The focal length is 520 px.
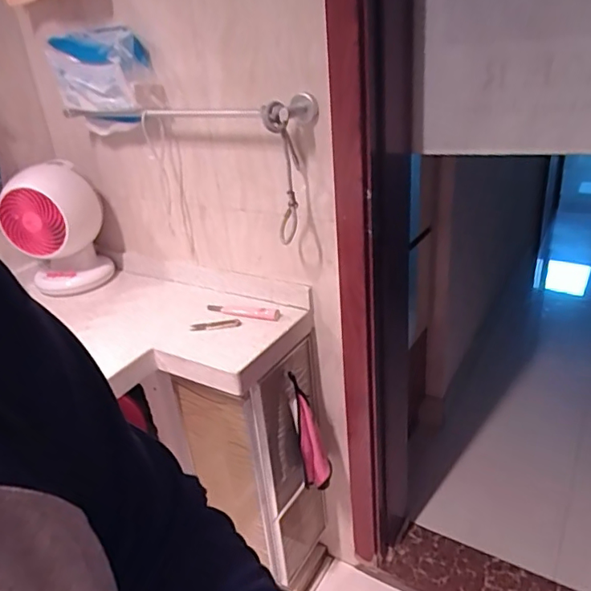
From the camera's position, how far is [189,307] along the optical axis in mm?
1097

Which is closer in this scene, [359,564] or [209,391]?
[209,391]

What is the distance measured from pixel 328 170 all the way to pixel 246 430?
51.7 cm

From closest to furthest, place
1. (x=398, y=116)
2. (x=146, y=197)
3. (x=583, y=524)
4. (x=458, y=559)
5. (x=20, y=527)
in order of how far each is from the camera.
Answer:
(x=20, y=527)
(x=398, y=116)
(x=146, y=197)
(x=458, y=559)
(x=583, y=524)

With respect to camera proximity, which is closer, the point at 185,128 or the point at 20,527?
the point at 20,527

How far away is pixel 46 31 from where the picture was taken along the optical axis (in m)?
1.07

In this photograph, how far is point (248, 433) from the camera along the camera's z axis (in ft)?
3.34

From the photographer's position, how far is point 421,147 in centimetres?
95.3

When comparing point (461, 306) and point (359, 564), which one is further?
point (461, 306)

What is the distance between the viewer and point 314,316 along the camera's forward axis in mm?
1047

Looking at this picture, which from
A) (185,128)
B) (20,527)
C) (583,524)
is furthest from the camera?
(583,524)

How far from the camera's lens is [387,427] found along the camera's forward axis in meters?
1.41

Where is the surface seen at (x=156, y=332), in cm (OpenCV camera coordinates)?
(-27.5, 7.4, 102.7)

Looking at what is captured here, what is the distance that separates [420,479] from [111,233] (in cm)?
124.8

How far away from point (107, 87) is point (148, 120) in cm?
9.7

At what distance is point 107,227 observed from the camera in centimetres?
126.5

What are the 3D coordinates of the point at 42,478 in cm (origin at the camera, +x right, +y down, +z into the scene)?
(-10.0, 7.2, 20.5)

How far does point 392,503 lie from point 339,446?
0.39 meters

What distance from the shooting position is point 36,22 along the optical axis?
1.08 metres

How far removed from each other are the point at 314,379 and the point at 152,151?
0.58 m

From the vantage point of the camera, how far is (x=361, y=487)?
1.21 m

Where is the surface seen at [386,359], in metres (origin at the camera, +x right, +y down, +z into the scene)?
(0.235, 0.165, 1.340)

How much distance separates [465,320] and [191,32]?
1.24 m
